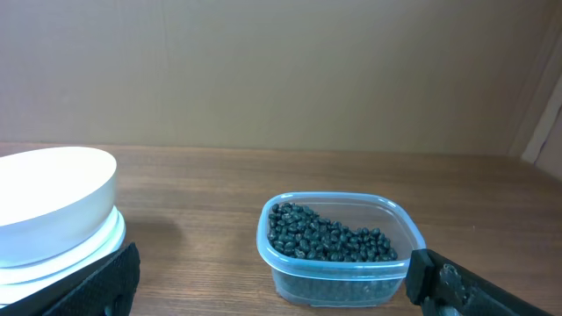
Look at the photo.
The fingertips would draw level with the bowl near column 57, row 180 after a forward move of ten inches.
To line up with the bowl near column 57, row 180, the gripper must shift left.
